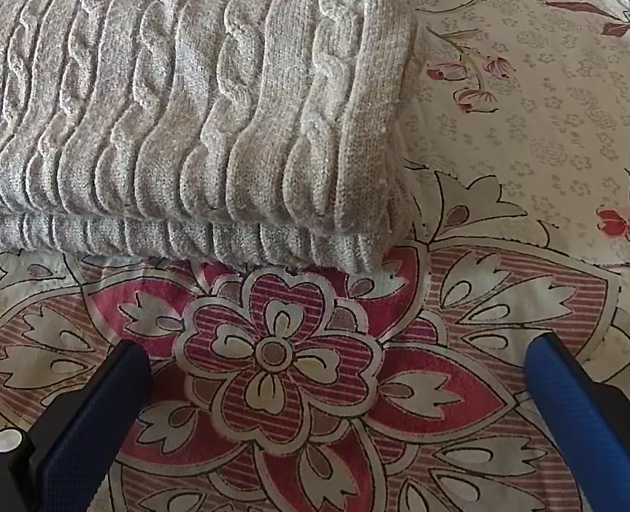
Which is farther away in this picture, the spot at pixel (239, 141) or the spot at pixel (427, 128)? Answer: the spot at pixel (427, 128)
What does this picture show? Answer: A folded cable-knit item lies on fabric with a floral pattern, with the gripper's two fingers visible at the lower left and right.
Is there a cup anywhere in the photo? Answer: No, there isn't.
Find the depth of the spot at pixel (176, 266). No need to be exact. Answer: approximately 134 mm
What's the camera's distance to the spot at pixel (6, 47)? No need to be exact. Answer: approximately 122 mm
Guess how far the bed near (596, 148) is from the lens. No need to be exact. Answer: approximately 146 mm
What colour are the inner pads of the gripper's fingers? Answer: Blue
